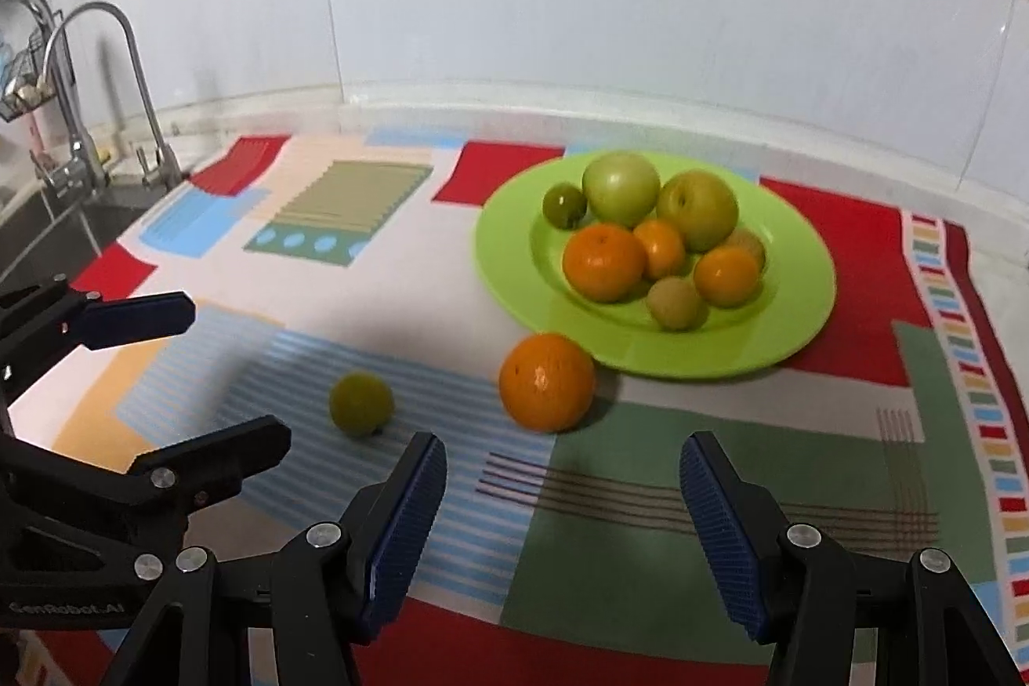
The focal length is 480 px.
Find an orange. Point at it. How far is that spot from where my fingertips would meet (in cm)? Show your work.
Where the fingertips would meet: pixel (566, 442), depth ≈ 12.9 cm
Orange: pixel (548, 373), depth ≈ 18.3 cm
Ahead = object depth - fingertip depth = 18.3 - 12.9 = 5.4 cm
Right of the fingertips ≈ -0.6 cm
Down from the fingertips ≈ -1.2 cm
Total distance = √(ahead² + right² + down²) = √(5.4² + (-0.6)² + (-1.2)²) = 5.6 cm
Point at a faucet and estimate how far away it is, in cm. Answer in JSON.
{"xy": [165, 168], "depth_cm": 38.8}
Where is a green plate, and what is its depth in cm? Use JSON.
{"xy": [518, 246], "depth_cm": 27.8}
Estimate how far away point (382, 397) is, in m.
0.192
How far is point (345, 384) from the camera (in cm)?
19.0
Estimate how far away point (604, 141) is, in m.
0.371
